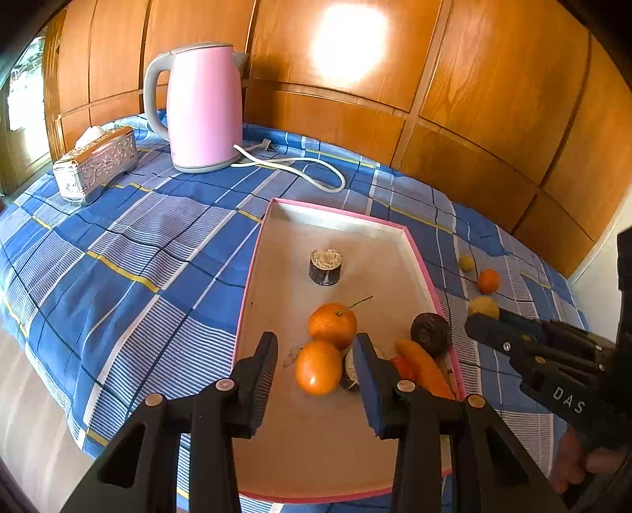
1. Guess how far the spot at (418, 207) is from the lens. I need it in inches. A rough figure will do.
16 inches, roughly.
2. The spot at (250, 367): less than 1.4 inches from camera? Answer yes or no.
No.
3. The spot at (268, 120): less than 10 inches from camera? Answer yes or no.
No.
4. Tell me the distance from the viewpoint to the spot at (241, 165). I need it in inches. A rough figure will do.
I'd estimate 16 inches.
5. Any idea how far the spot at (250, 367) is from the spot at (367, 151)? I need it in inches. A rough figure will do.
~21 inches
